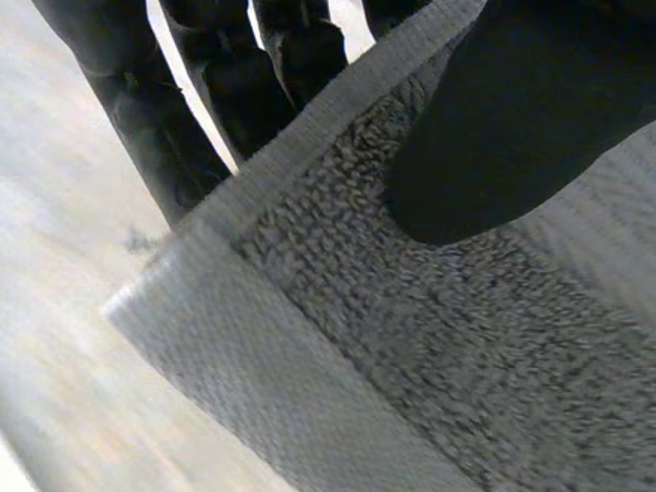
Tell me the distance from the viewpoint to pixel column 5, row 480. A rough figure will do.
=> About 51 cm
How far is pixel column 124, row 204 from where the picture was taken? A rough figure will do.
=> About 58 cm
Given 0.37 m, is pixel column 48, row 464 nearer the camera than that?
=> No
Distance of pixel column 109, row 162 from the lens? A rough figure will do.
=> About 59 cm
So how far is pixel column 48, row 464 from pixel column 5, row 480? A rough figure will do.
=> About 4 cm
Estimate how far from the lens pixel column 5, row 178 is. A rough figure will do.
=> About 59 cm
